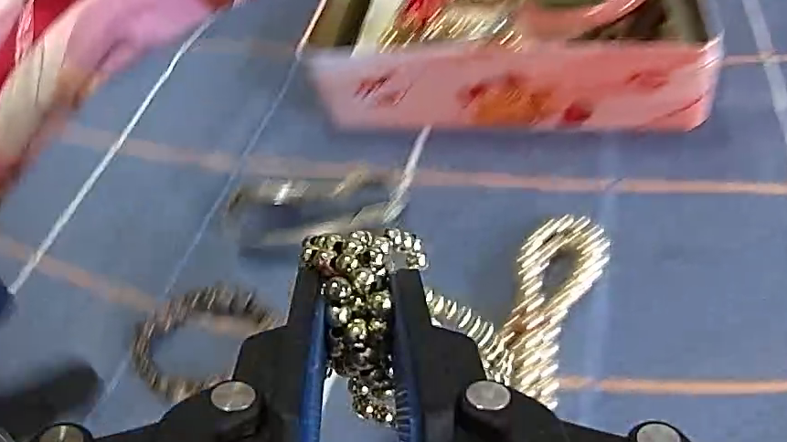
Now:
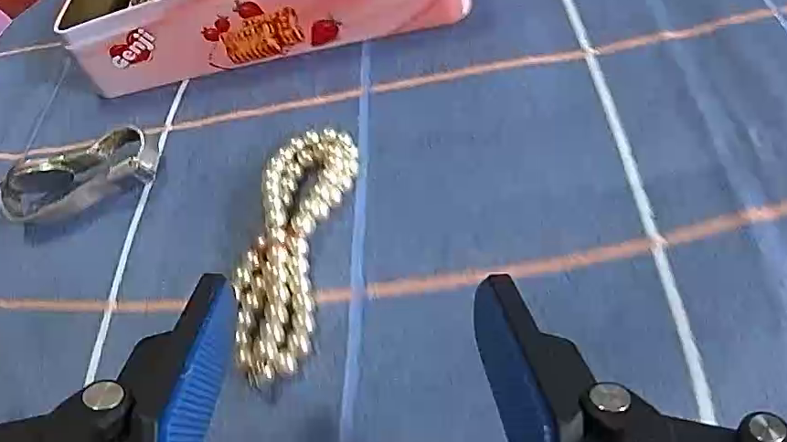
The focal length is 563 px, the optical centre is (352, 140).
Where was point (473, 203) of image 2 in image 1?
[698, 319]
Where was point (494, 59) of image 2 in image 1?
[725, 179]
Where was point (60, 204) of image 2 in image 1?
[290, 236]
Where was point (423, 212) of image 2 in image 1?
[656, 320]
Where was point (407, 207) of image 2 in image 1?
[642, 313]
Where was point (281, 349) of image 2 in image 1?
hidden
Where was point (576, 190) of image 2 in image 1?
[780, 323]
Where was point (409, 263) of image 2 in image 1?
[639, 366]
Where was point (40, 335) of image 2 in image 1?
hidden
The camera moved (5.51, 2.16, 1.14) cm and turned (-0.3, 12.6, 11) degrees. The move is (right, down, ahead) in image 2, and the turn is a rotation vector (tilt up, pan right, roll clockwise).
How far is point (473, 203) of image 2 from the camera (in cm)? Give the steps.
Match in image 1: (698, 319)
Lens distortion: too large to triangulate
Estimated depth ≈ 17.9 cm
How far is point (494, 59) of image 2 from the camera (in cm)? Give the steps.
Match in image 1: (725, 179)
Lens distortion: too large to triangulate
Estimated depth ≈ 22.0 cm
